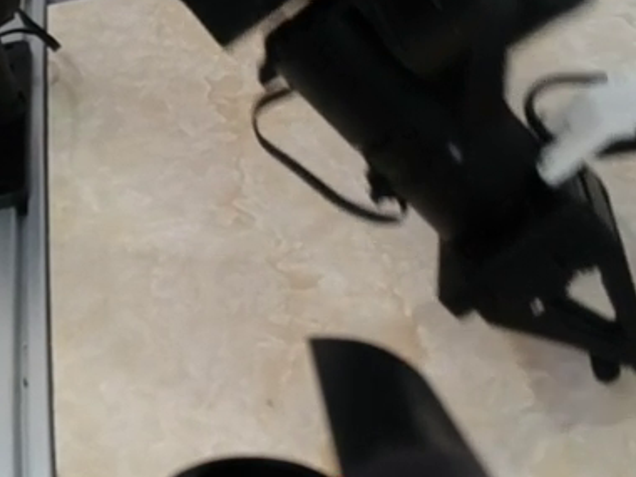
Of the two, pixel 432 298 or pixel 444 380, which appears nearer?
pixel 444 380

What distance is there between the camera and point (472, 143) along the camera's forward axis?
1.045ft

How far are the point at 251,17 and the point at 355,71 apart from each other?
0.042m

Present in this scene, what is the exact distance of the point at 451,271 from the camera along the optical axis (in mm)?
344

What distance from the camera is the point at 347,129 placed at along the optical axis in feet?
1.065

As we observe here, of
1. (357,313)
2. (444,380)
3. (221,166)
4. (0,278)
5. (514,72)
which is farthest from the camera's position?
(514,72)

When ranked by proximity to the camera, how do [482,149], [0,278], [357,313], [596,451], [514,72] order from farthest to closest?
1. [514,72]
2. [0,278]
3. [357,313]
4. [596,451]
5. [482,149]

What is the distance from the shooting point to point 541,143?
0.345 meters

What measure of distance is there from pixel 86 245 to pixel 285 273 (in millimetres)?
124

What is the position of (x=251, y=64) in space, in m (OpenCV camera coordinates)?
(-0.049, -0.130, 0.627)

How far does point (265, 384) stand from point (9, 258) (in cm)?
18.4

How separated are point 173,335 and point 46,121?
9.21 inches

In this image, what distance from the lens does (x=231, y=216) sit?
0.509 metres

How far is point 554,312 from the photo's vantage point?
0.355 metres

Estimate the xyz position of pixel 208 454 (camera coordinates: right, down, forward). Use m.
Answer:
(-0.051, 0.102, 0.393)

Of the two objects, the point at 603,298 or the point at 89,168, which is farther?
the point at 89,168

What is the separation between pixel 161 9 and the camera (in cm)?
69.6

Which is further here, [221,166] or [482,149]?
[221,166]

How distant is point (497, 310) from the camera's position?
0.341 meters

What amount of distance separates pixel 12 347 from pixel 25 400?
3.8 centimetres

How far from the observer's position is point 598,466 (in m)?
0.378

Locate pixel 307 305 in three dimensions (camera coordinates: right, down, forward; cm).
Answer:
(-0.6, 3.6, 45.7)

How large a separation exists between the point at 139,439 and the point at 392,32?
0.764 feet
